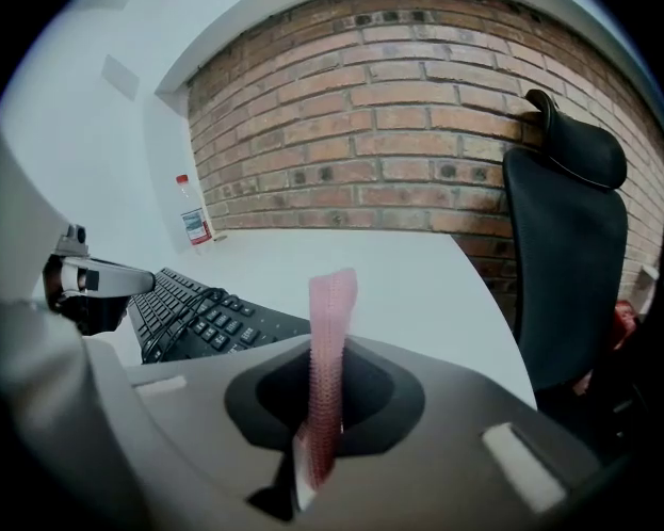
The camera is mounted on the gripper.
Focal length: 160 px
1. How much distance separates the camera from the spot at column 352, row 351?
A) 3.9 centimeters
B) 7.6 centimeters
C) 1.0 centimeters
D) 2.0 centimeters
B) 7.6 centimeters
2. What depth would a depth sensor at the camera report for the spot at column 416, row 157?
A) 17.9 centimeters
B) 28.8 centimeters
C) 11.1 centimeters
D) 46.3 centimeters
B) 28.8 centimeters
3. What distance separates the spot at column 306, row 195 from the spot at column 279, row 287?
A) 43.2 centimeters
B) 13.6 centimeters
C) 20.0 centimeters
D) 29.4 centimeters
D) 29.4 centimeters
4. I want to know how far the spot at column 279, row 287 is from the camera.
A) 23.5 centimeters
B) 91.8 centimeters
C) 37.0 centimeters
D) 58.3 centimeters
A) 23.5 centimeters
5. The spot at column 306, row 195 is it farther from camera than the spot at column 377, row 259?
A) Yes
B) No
A) Yes
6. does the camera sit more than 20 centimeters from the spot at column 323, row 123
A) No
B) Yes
B) Yes
